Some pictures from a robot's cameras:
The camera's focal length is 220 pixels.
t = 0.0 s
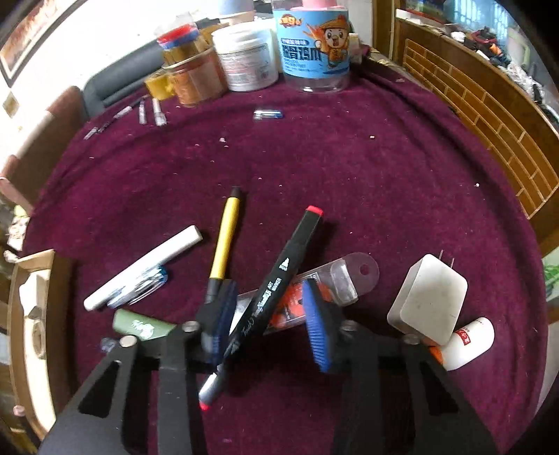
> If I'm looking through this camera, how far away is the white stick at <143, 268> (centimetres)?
15.2 centimetres
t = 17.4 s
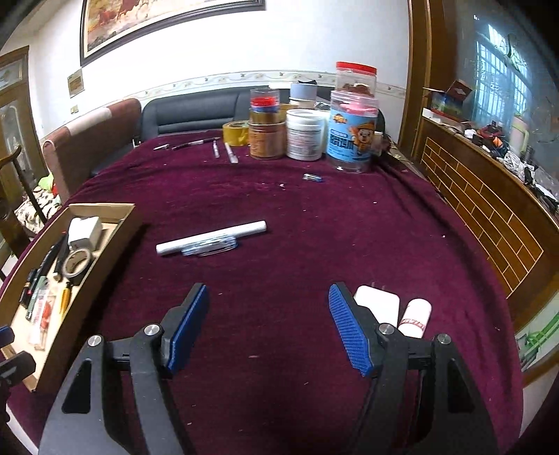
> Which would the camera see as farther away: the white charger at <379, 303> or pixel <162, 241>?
pixel <162, 241>
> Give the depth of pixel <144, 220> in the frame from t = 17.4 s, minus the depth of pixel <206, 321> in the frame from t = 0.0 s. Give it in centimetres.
21.8 centimetres
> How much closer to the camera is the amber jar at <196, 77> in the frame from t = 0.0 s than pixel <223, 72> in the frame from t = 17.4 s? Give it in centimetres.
105.0 centimetres
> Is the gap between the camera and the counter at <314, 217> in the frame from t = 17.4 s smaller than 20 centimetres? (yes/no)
no
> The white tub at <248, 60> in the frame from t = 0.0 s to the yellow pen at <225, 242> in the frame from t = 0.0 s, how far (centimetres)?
24.9 centimetres
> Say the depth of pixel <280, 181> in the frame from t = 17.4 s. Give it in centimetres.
37.7 centimetres
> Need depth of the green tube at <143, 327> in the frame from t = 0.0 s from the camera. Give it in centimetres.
12.7 centimetres
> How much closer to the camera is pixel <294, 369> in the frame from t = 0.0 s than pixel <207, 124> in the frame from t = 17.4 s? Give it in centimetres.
119.3 centimetres
